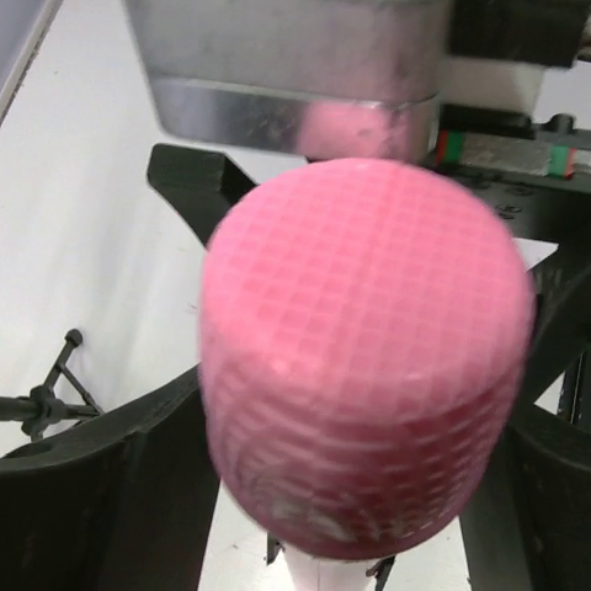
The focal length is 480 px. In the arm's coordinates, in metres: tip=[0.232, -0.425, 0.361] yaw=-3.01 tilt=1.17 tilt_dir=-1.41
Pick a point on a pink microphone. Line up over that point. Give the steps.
Pink microphone: at (308, 387)
Spot straight below the gripper: (374, 420)
Gap right in the picture: about 0.005 m, after correcting for the viewing angle (in raw pixels, the point is left of the landing spot)
Gap up in the picture: about -0.018 m, after correcting for the viewing angle (in raw pixels, the point is above the landing spot)
Picture right, in the arm's axes = (cos(yaw), sin(yaw)) = (cos(-3.01), sin(-3.01)) = (-0.991, -0.131)
Picture up, in the arm's axes = (-sin(yaw), cos(yaw)) = (0.131, -0.991)
Move = gap right * picture right + gap up * picture up = 0.005 * (-0.991, -0.131) + (-0.018) * (0.131, -0.991) = (-0.007, 0.017) m
Goal = tip + move = (0.232, -0.425) + (-0.007, 0.017) = (0.225, -0.408) m
Length of the move = sqrt((-0.007)^2 + 0.017^2) = 0.018 m
Lined up before moving (within 0.02 m)? 0.018 < 0.02, so yes
